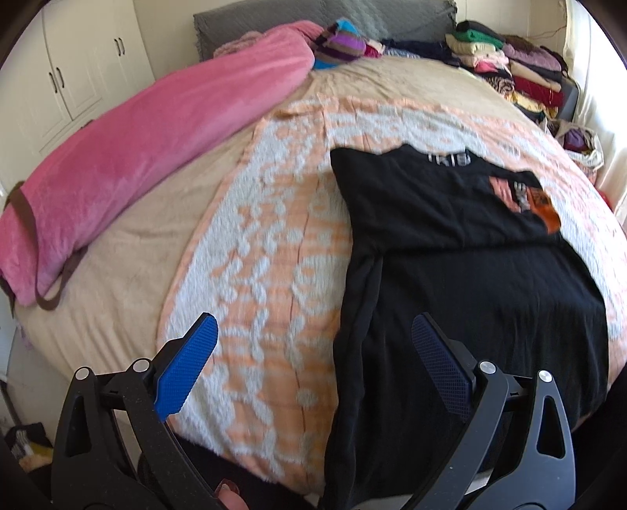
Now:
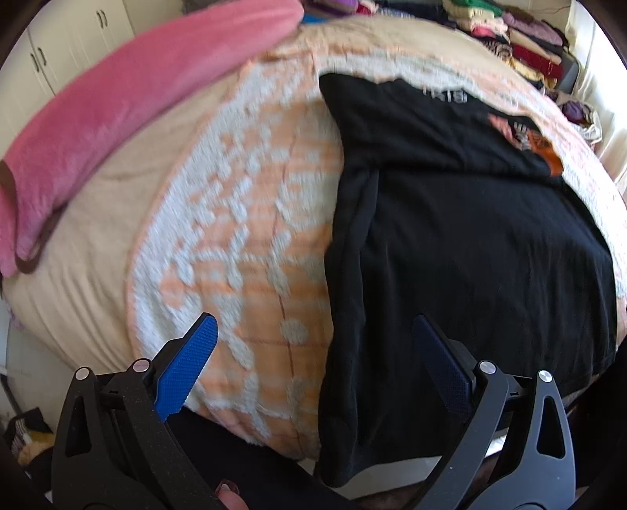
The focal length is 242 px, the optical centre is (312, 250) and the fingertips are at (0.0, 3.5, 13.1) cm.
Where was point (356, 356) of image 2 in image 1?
[355, 421]
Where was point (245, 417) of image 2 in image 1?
[263, 461]
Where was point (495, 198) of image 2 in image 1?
[489, 273]
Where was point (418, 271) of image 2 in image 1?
[410, 354]
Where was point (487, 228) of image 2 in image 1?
[476, 308]
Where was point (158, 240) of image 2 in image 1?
[185, 310]
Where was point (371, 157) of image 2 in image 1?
[376, 245]
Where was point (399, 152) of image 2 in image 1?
[401, 238]
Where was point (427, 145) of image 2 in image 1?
[428, 226]
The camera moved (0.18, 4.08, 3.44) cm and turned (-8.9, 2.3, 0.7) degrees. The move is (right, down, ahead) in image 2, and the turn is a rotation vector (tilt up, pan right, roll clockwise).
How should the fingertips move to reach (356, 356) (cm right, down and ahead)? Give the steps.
Match in image 1: (355, 421)
Lens distortion: too large to triangulate
Estimated depth ~ 12.9 cm
Right of the camera ~ 2.5 cm
Down from the camera ~ 6.2 cm
Offset = (right, down, depth) - fingertips = (2.5, 6.2, 12.9) - (0.0, 3.5, 13.1) = (2.5, 2.7, -0.2) cm
If I closed now, would that point be between the fingertips? no
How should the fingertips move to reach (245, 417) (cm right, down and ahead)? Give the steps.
Match in image 1: (263, 461)
Lens distortion: large, but it mostly cancels out here
Without the rotation = (263, 461) rotated by (8.9, -2.3, -0.7) degrees = (261, 404)
Shift in x = 261 - 245 = 16 px
Pixels from centre = 261 - 312 = -51 px
Depth = (focal length * move right - pixels from centre * move ahead) / shift = (242 * 0.18 - (-51) * 3.44) / 16 = (43.56 - (-175.44)) / 16 = 219 / 16 = 13.7 cm
Right of the camera ~ -4.8 cm
Down from the camera ~ 11.9 cm
Offset = (right, down, depth) - fingertips = (-4.8, 11.9, 13.7) - (0.0, 3.5, 13.1) = (-4.8, 8.4, 0.6) cm
If I closed now, would that point be between the fingertips? no
